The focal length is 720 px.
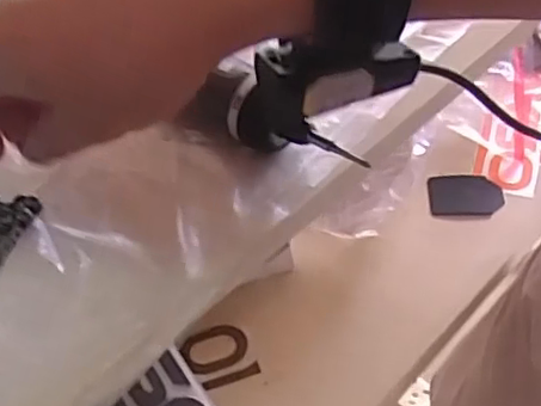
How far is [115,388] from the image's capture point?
278mm

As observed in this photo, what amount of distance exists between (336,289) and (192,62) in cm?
49.1

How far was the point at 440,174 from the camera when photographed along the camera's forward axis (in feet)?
2.82

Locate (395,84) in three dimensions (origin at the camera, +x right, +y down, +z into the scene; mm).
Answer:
(58, -55, 330)

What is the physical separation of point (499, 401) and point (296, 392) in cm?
22.9

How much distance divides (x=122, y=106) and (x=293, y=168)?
0.10 metres

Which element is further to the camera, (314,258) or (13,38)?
(314,258)

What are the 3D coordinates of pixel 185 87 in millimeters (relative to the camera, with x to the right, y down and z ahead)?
(-34, -46, 288)

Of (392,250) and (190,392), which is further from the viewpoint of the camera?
(392,250)

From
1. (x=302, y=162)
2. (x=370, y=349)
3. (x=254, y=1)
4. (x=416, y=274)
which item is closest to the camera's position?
(x=254, y=1)

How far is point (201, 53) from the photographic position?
10.92 inches

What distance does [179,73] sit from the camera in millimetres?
283

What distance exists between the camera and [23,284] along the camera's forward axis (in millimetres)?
311

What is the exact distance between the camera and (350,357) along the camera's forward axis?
0.70 m

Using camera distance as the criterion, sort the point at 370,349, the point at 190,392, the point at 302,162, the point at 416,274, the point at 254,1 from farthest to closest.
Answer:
the point at 416,274, the point at 370,349, the point at 190,392, the point at 302,162, the point at 254,1

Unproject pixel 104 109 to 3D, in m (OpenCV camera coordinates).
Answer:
(-0.067, -0.038, 0.292)

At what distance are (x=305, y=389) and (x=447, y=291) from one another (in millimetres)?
195

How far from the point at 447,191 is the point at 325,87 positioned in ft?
1.78

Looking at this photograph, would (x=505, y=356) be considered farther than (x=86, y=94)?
Yes

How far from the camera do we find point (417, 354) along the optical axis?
0.69 metres

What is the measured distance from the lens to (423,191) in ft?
2.81

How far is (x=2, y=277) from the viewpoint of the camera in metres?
0.31
